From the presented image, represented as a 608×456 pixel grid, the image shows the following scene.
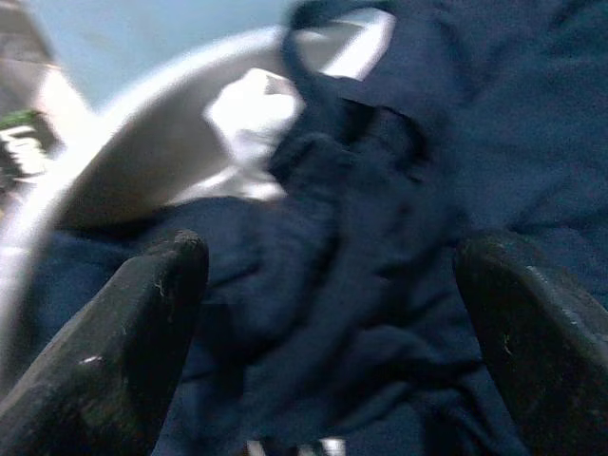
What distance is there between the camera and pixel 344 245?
134 mm

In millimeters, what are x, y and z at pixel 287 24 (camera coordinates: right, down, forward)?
(-9, -100, 188)

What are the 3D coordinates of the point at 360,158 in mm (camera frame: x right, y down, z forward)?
(20, -25, 140)

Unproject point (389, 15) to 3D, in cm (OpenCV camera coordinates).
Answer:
(3.9, -9.8, 17.7)

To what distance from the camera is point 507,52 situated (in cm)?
15.6

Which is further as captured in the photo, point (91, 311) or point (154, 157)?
point (154, 157)

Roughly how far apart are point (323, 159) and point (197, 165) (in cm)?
8.8

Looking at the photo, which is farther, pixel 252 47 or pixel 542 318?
pixel 252 47

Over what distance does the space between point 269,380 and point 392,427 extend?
51 mm

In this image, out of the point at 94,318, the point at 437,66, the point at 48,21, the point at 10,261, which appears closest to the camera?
the point at 94,318

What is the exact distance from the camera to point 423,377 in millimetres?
141

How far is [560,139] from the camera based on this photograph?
0.147 meters

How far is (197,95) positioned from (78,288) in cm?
10.1

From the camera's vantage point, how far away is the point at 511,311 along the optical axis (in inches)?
2.95

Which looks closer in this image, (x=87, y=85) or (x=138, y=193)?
(x=138, y=193)

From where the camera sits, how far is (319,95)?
0.166 metres

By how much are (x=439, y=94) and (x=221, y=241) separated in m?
0.103

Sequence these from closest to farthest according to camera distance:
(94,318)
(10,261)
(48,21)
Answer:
(94,318), (10,261), (48,21)

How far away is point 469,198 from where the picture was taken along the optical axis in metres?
0.141

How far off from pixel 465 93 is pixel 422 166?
41 millimetres

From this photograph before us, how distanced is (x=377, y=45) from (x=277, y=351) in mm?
141

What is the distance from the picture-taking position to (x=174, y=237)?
9.1 centimetres

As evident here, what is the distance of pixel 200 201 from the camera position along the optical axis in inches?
7.37
